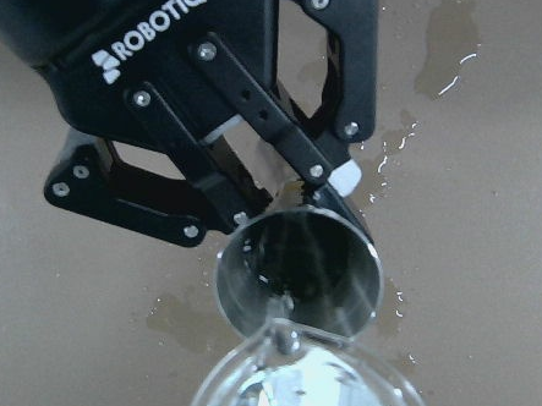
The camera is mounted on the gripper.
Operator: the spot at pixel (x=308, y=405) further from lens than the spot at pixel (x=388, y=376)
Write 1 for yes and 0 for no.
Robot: 0
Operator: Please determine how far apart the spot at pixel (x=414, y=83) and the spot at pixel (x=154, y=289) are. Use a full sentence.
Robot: In the real scene, the spot at pixel (x=414, y=83) and the spot at pixel (x=154, y=289) are separated by 9 in, point to point.
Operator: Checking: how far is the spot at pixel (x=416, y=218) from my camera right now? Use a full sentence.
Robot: In this image, the depth of the spot at pixel (x=416, y=218) is roughly 15 in.
